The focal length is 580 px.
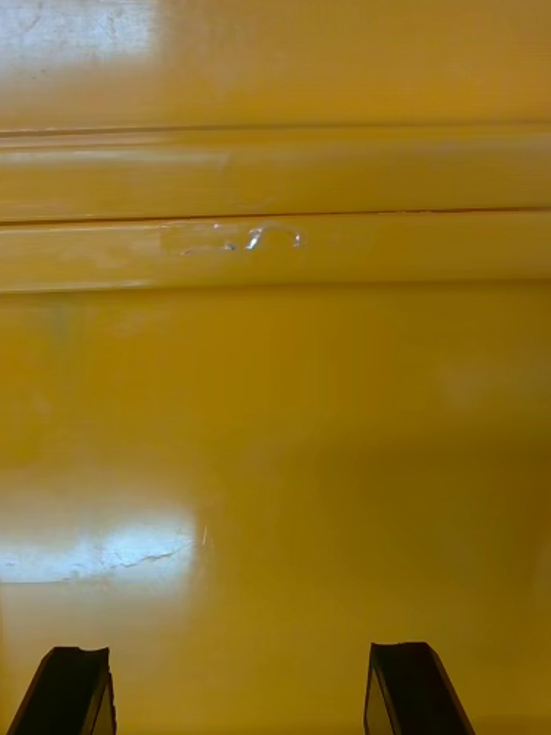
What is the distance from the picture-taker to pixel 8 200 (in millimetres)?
121

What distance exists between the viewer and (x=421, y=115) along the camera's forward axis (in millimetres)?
182

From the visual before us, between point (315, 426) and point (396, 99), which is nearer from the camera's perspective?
point (396, 99)

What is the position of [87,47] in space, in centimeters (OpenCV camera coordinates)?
(-5.6, -9.5, 17.1)

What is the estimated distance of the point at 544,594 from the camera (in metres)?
0.25

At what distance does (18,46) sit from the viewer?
0.557ft

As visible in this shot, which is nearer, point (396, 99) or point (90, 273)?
point (90, 273)

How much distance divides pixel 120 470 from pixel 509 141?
0.556 ft

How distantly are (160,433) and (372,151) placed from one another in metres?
0.13

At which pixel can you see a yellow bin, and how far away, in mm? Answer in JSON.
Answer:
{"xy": [263, 421], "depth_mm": 216}

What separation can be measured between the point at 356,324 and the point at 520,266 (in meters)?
0.08

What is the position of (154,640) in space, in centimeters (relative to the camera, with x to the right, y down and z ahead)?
(-5.4, 12.2, 25.0)

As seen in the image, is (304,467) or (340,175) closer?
(340,175)

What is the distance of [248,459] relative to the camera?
22.1cm

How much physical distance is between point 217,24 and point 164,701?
278mm

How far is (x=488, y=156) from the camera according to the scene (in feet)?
0.41

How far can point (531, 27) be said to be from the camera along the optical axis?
176mm

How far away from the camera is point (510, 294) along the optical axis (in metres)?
0.20
